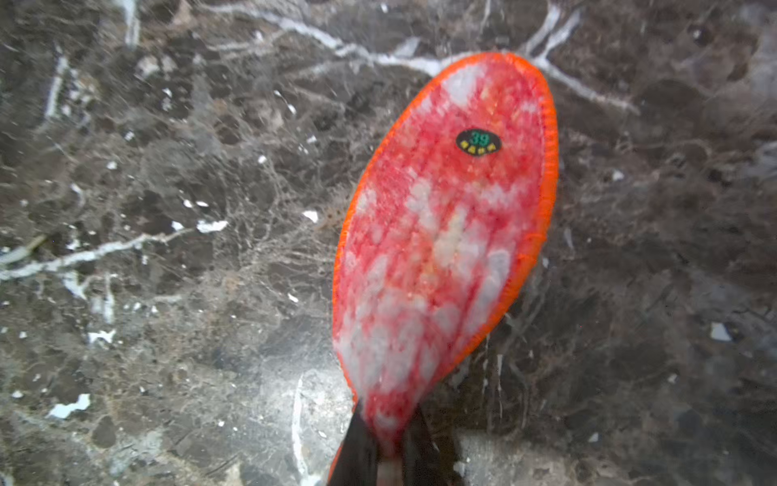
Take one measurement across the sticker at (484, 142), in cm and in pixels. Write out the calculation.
Actual size ≈ 1.8 cm
Edge pixels: (456, 142), (500, 142)
Size in pixels = 500 - 456 = 44 px
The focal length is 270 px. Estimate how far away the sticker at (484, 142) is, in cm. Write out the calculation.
Depth = focal length · actual size / size in pixels = 270 · 1.8 / 44 = 11.0 cm
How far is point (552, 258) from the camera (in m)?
0.119
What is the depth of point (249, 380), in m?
0.141
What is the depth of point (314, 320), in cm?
13.7
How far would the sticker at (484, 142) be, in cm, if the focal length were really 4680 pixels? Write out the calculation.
Depth = focal length · actual size / size in pixels = 4680 · 1.8 / 44 = 191.5 cm
